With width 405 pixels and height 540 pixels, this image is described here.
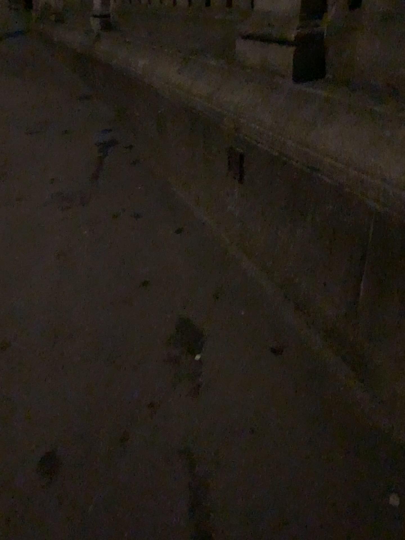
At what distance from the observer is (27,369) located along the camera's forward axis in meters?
1.66

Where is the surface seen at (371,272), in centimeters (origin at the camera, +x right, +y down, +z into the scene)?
(48, 2, 126)

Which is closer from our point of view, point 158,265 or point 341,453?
point 341,453

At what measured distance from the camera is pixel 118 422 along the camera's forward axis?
4.77 feet

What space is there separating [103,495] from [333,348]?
0.84 meters

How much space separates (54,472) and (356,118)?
135 cm

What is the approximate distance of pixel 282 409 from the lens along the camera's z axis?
145 cm

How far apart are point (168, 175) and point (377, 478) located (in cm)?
200

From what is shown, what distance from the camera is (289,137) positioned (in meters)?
1.46

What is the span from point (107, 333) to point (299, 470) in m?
0.89

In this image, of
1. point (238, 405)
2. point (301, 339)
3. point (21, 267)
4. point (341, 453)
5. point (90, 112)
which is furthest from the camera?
point (90, 112)

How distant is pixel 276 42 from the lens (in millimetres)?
1615

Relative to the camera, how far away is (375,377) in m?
1.37

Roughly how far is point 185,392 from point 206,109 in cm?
120

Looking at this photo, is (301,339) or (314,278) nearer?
(314,278)

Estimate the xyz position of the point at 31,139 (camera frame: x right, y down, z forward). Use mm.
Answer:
(-1452, -1068, 3820)

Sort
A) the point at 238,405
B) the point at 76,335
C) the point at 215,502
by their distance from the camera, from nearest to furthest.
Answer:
the point at 215,502 → the point at 238,405 → the point at 76,335

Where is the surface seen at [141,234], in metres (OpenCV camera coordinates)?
(-0.32, -0.16, 2.40)

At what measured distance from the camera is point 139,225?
2.47 m

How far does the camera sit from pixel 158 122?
2.76 m

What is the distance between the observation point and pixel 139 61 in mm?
2908

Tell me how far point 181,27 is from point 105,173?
1.09 meters

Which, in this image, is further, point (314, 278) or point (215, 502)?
point (314, 278)
